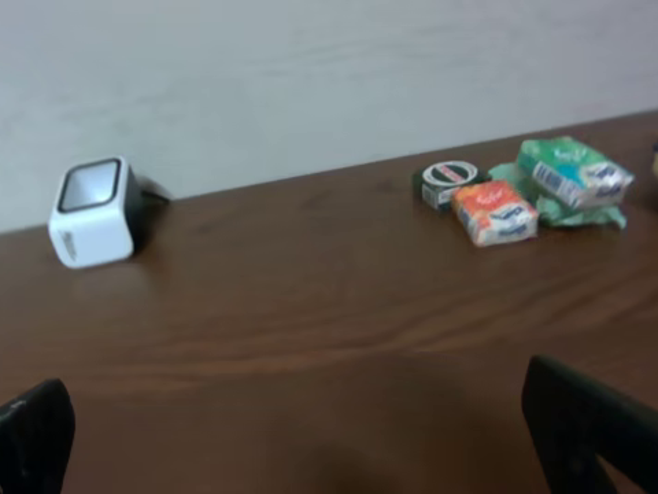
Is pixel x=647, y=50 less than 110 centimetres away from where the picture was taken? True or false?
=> True
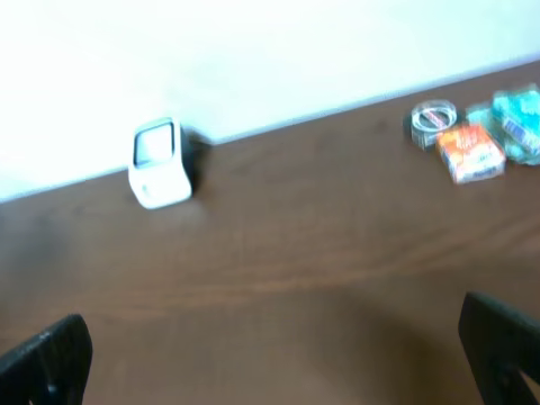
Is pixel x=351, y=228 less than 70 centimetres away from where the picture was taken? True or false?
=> True
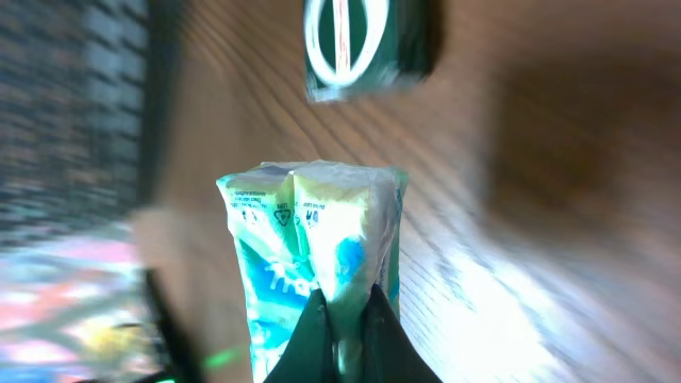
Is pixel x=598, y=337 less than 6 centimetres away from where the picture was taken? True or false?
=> False
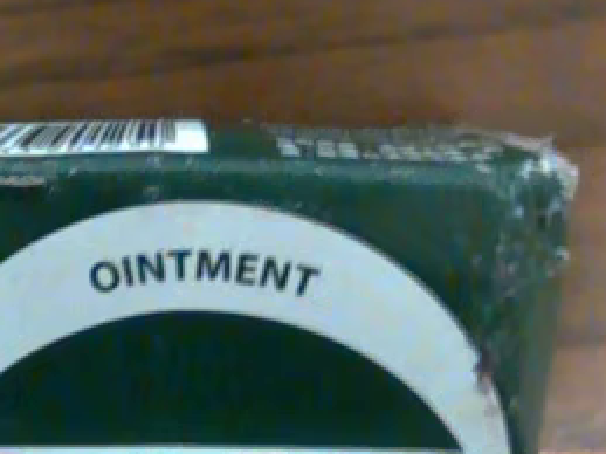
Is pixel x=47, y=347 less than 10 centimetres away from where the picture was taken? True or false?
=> True
